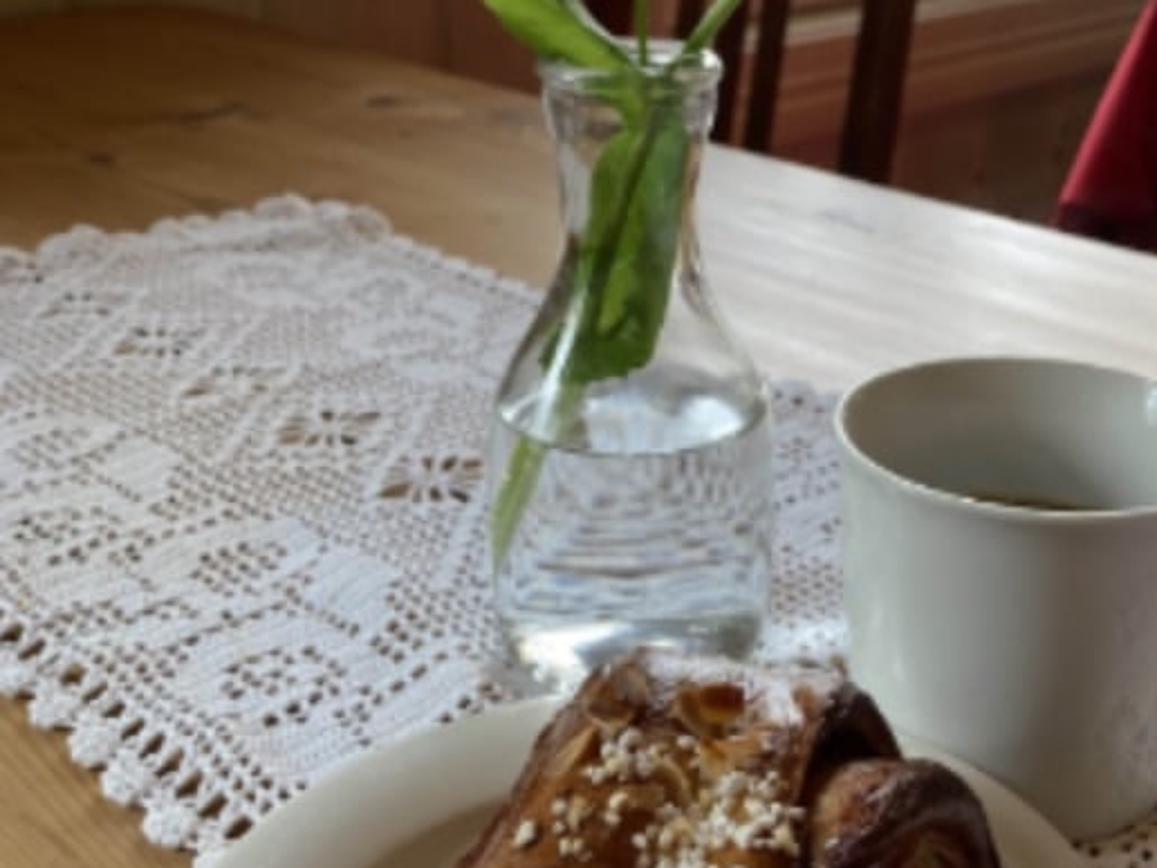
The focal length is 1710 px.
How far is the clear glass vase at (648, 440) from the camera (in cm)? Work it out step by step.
Edges: (548, 64), (568, 687)
Physical size ~ 17.2 cm
Apparent size = sqrt((568 - 548)**2 + (687 - 64)**2) = 623 px
Depth = focal length * physical size / apparent size = 1710 * 17.2 / 623 = 47.2 cm
